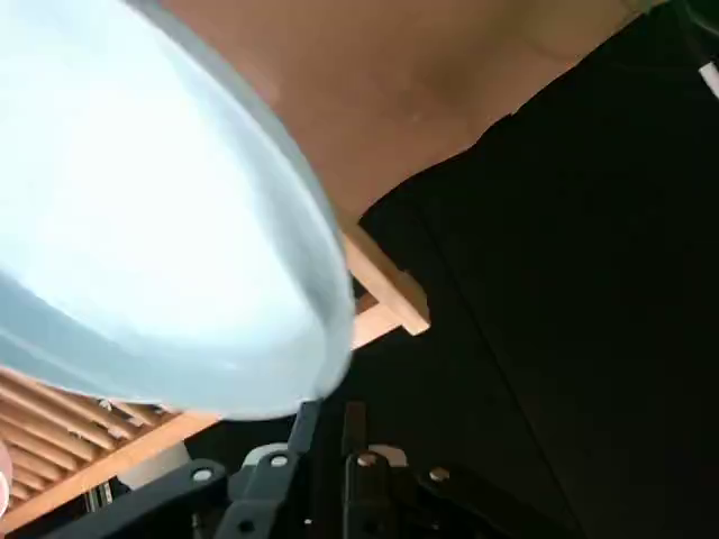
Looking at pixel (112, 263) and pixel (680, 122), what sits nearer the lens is pixel (112, 263).
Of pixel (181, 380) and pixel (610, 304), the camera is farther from pixel (610, 304).
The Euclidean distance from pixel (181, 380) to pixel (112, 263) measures 2.2 in.
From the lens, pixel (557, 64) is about 22.3 in away.
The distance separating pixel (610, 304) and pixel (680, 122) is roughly 9.9 in.
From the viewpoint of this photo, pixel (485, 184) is 26.1 in away.
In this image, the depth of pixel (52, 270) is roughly 7.2 in.
